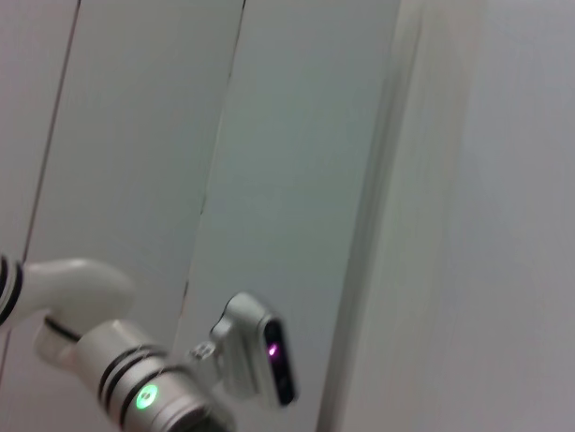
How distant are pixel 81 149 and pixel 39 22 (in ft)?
1.12

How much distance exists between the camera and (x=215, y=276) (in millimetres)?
1474

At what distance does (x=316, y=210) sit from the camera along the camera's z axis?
4.722ft

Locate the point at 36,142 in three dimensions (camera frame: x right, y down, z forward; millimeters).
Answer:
(-643, -188, 1475)

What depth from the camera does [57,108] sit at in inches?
58.09

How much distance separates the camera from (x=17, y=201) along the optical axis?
1.47m

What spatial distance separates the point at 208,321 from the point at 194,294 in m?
0.08

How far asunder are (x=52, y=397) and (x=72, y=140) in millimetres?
665

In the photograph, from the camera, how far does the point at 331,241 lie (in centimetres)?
143.2

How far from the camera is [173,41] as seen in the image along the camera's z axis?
1.48 metres

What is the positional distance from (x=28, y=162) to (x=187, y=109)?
42.6cm

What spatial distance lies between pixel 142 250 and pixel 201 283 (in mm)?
180

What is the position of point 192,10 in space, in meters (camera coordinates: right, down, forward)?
(-0.244, -0.527, 1.469)

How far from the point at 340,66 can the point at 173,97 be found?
44.7cm

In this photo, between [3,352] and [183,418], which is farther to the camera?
[3,352]

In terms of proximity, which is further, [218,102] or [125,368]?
[218,102]

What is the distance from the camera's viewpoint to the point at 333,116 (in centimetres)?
141.0

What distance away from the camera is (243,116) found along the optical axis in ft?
4.75

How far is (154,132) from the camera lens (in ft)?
4.92

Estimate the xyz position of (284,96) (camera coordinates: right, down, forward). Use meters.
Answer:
(-0.008, -0.301, 1.425)

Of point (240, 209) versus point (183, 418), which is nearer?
point (183, 418)
